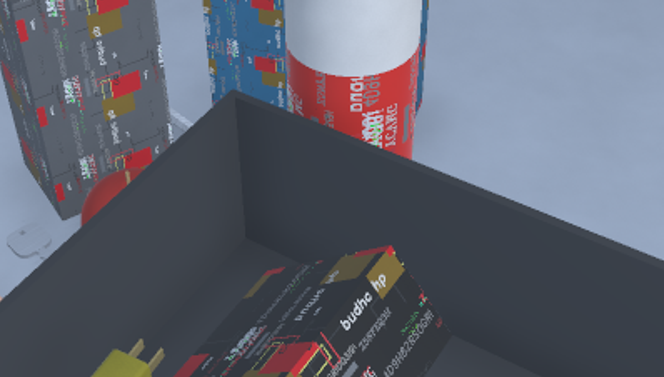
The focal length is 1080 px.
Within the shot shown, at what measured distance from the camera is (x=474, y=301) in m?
0.612

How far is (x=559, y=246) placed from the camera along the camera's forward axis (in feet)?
1.805

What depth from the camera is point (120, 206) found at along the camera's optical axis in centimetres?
55.6

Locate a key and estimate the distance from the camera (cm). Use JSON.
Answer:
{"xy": [30, 241], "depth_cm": 69.5}

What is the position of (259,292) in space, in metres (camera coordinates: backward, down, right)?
(-0.594, 0.057, -0.040)

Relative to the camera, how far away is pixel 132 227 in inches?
22.59

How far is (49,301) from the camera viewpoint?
53.2 cm

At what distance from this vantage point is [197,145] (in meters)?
0.601

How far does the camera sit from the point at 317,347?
1.637ft

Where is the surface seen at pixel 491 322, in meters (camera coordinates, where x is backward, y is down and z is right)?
(-0.616, 0.075, 0.089)

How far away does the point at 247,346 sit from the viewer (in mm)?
539
